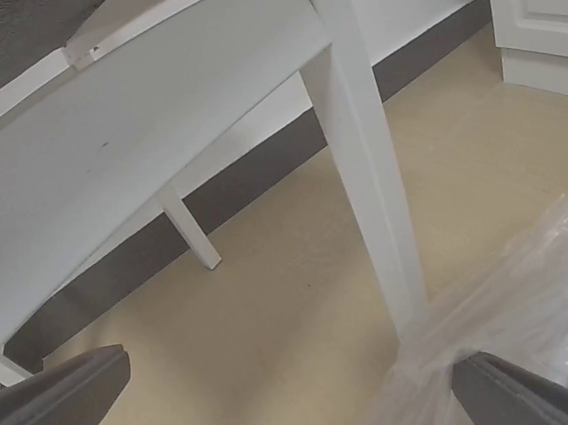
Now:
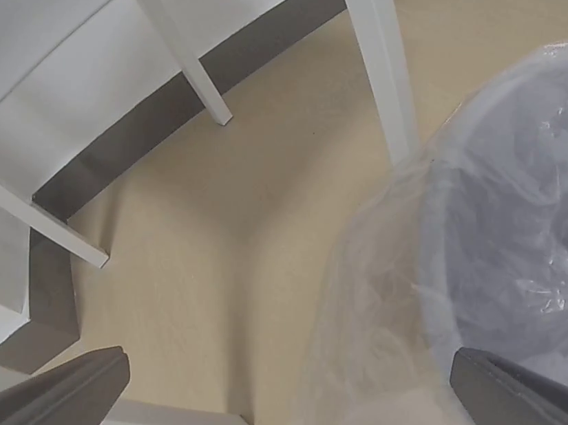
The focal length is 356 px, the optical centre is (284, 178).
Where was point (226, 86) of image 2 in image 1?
[213, 225]
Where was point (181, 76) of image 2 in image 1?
[164, 217]
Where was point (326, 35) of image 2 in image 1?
[316, 167]
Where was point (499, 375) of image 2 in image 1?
on the gripper
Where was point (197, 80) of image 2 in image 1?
[182, 222]
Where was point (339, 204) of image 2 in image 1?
[340, 375]
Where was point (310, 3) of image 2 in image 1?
[299, 136]
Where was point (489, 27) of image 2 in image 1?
[489, 153]
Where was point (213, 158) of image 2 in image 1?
[200, 309]
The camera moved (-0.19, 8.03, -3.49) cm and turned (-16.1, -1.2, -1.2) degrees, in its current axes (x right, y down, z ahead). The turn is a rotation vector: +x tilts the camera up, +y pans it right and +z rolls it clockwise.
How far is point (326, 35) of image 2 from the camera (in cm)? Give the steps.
In image 1: (316, 167)
Lens distortion: too large to triangulate
Depth ≈ 69.2 cm
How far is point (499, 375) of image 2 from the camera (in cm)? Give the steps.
In image 1: it moves with the camera, so can't triangulate
Depth ≈ 7.2 cm
